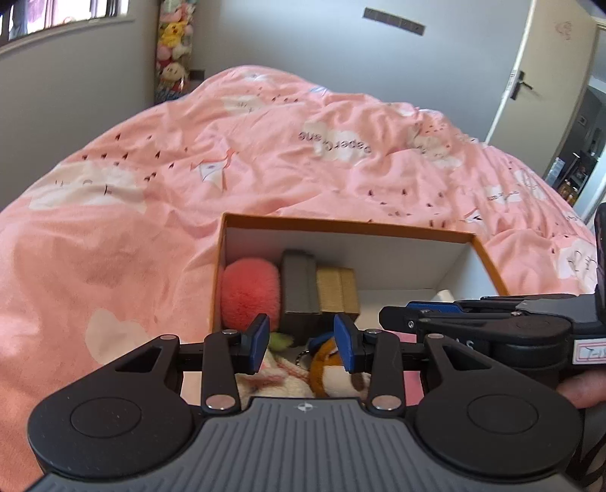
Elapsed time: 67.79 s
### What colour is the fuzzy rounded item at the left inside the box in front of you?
Coral red

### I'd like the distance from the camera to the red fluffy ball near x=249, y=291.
9.9 in

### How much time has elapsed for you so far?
67.79 s

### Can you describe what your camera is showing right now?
A black gripper is in front of an open box holding soft toys and small boxes, with a pink patterned duvet spread out behind it and a door at the right.

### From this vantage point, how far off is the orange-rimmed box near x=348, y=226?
11.0 in

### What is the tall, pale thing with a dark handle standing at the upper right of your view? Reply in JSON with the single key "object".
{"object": "door"}

